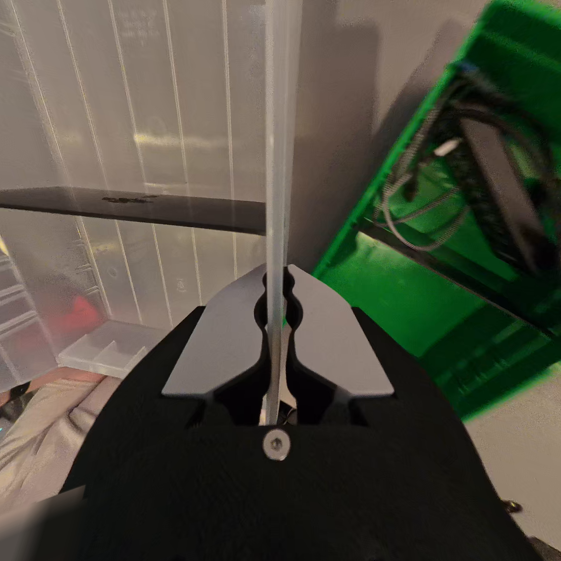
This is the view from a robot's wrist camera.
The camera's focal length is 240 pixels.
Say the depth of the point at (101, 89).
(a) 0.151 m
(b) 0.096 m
a
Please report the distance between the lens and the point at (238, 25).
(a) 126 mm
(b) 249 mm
a
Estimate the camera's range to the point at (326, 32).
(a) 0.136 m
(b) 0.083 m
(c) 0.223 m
c
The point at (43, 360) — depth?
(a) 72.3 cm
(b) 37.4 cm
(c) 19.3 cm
c
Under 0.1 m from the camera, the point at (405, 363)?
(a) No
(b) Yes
b
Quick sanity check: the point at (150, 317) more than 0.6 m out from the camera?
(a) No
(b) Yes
a
